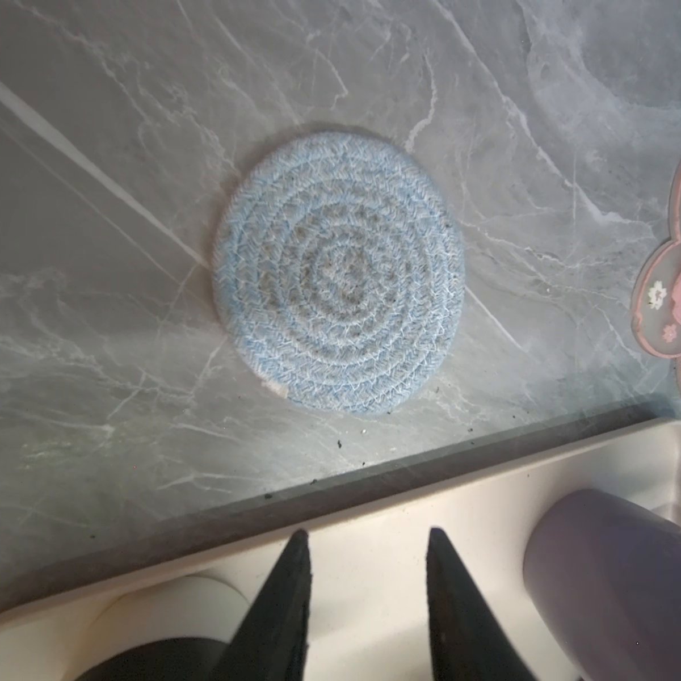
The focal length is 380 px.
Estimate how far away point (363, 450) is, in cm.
17.6
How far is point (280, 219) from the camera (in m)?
0.143
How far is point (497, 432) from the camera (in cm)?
20.0
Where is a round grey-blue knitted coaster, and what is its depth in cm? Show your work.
Location: (339, 277)
Opposite edges: (214, 261), (463, 282)
Size in pixels = sqrt((463 - 214)^2 + (282 - 261)^2) = 250 px
Real size: about 10.3 cm
Depth = focal length * real size / size in pixels = 380 * 10.3 / 250 = 15.7 cm
